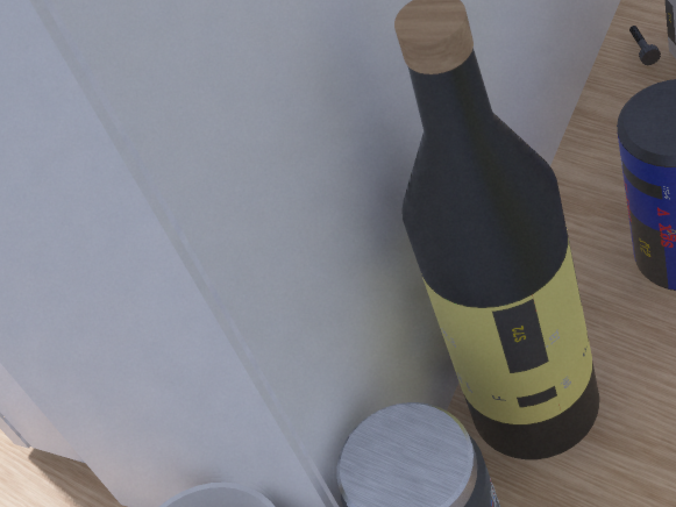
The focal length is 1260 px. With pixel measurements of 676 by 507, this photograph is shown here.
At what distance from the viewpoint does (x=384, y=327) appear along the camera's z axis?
652 mm

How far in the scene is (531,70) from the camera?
78.5 centimetres

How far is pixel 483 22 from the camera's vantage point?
0.702 metres

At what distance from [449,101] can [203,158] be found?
0.116m

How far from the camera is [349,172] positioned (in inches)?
23.09

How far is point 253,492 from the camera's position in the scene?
652 mm

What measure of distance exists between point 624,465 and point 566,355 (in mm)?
90

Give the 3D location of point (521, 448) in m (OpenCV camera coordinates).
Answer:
(0.104, 0.110, 0.709)

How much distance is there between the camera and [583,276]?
0.788 metres

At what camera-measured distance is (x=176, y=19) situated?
44.7cm

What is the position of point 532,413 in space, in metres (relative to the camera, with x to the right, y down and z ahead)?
(0.105, 0.087, 0.679)

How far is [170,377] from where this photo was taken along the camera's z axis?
0.579m

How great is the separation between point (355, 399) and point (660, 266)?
0.225 m

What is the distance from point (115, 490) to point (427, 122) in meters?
0.333

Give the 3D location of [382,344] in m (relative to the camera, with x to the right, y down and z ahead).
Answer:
(0.023, 0.047, 0.653)

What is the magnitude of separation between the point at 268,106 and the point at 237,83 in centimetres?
2.6

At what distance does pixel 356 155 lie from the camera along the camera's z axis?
1.935 feet
